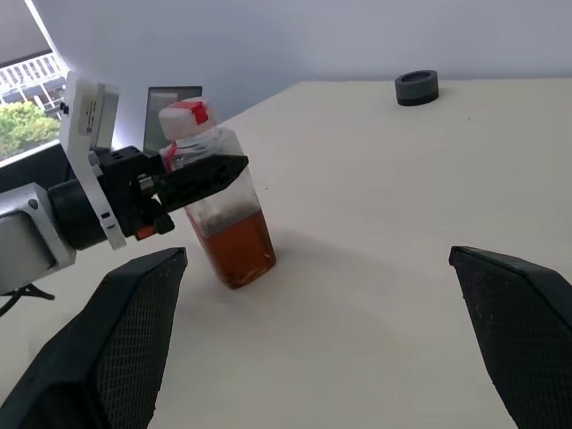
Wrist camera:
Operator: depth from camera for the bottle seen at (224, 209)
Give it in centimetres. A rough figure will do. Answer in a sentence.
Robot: The bottle seen at (224, 209) has a depth from the camera of 31cm.
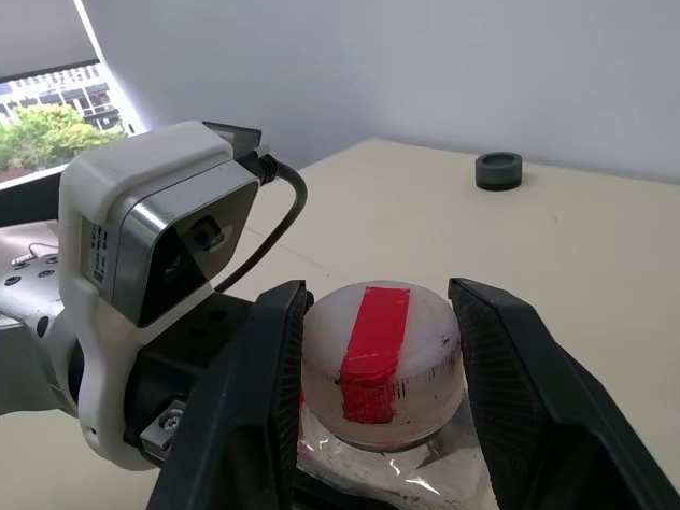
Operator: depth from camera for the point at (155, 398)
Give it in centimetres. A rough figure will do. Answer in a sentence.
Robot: The point at (155, 398) has a depth from the camera of 14cm.
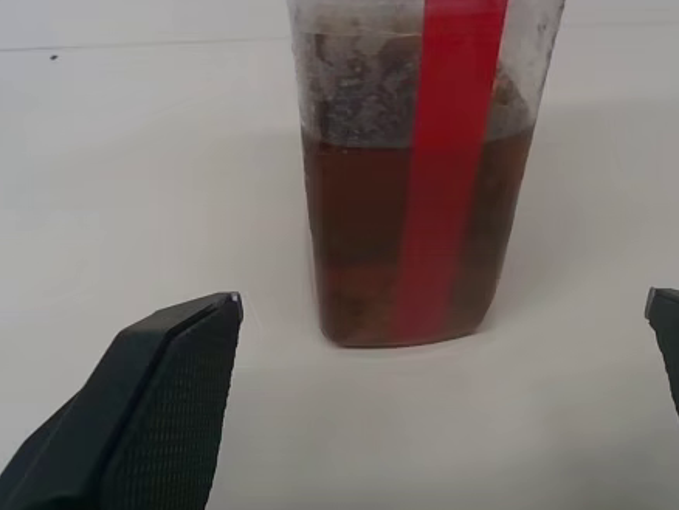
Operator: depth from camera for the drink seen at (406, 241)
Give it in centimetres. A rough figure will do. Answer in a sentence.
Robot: The drink seen at (406, 241) has a depth from the camera of 13cm.
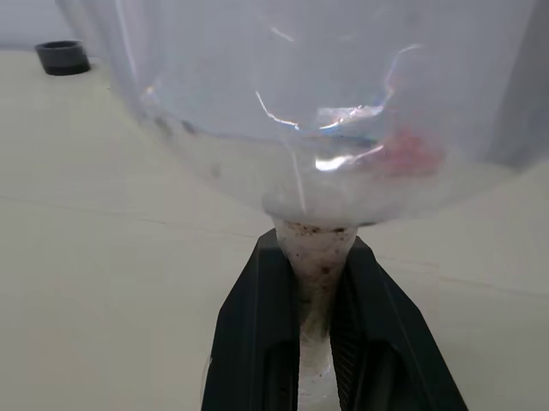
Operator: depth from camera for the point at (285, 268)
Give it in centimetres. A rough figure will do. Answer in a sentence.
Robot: The point at (285, 268) has a depth from the camera of 7cm.
